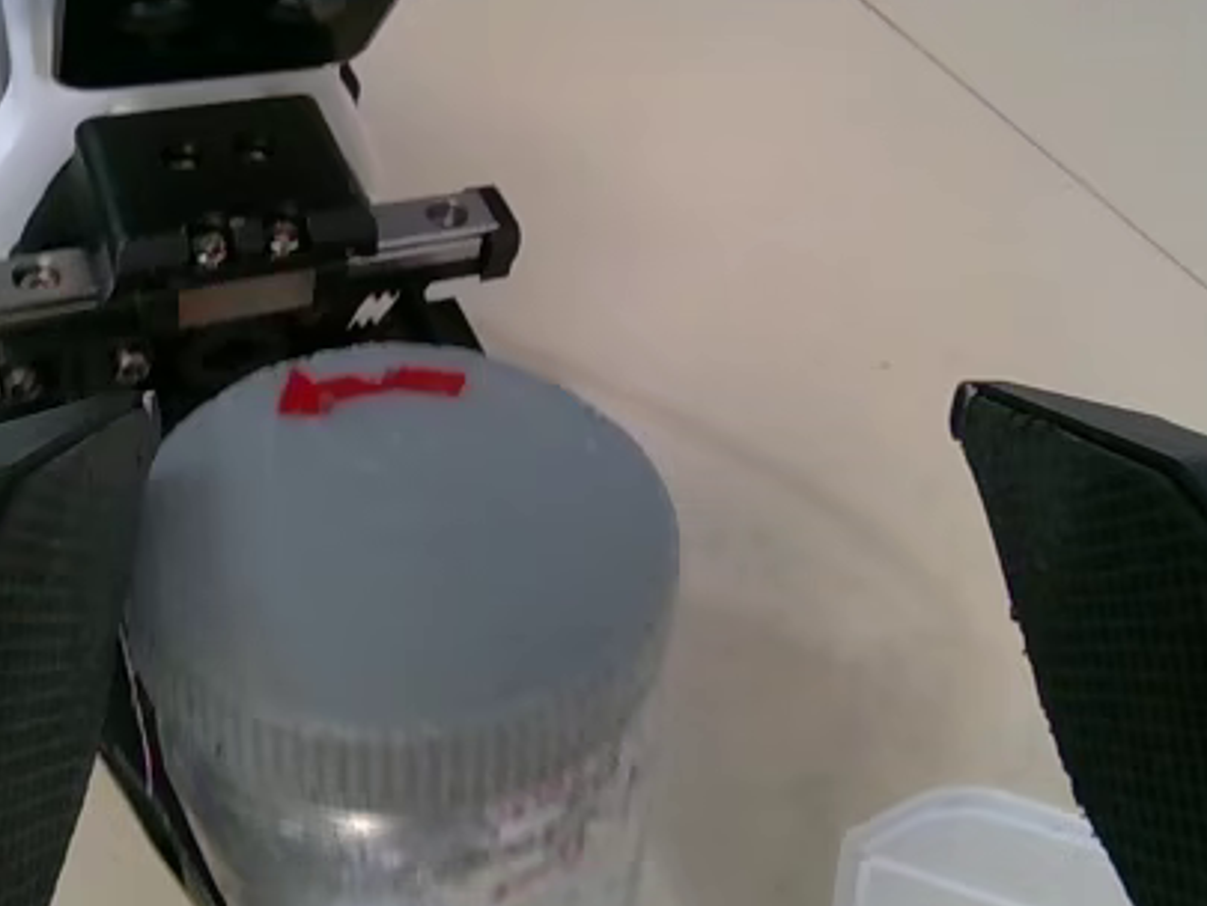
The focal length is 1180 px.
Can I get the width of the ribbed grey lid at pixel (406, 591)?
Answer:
approximately 4.3 cm
